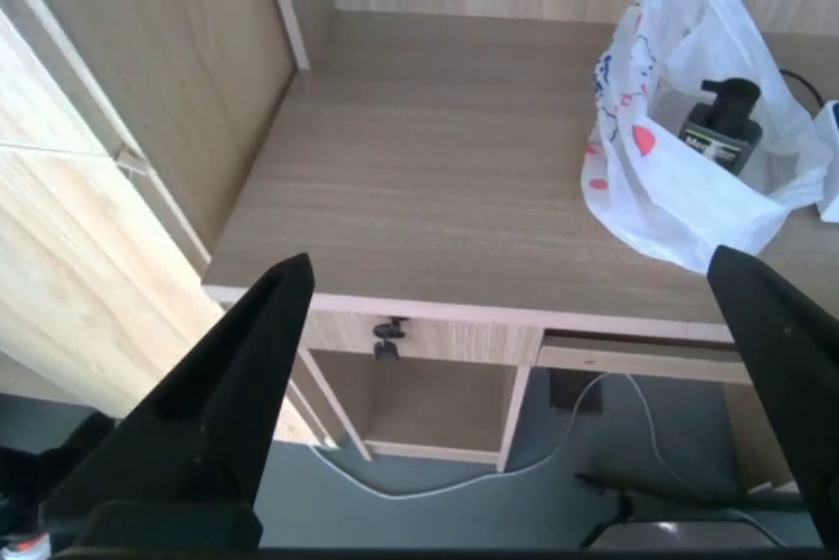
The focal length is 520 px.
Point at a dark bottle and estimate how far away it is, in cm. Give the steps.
Pixel: (718, 133)
Opposite edges: (701, 103), (759, 137)
Span in pixels = sqrt((759 - 701)^2 + (137 - 103)^2) = 67 px
Actual span ≈ 5.5 cm
Depth = focal length * actual span / span in pixels = 520 * 5.5 / 67 = 42.7 cm
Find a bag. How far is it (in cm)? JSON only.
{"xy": [667, 199], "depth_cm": 43.1}
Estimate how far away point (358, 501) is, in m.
0.996
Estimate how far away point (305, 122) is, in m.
0.564
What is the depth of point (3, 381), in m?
0.983
